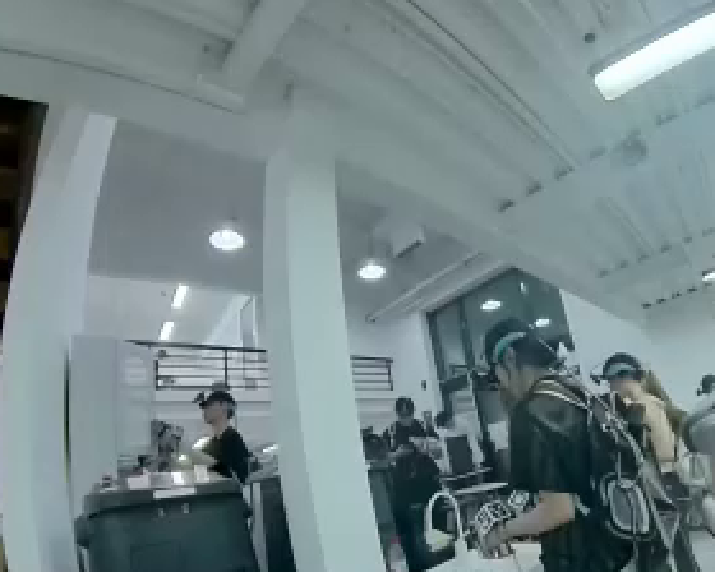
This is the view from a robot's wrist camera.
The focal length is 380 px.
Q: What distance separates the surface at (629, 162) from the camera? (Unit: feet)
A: 5.6 ft
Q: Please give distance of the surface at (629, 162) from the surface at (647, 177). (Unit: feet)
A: 2.9 ft
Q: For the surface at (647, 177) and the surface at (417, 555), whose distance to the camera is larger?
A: the surface at (647, 177)
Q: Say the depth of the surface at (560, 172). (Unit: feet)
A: 7.6 ft
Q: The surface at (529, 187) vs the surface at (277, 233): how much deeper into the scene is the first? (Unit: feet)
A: 2.8 ft
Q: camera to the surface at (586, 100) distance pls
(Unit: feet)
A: 5.9 ft
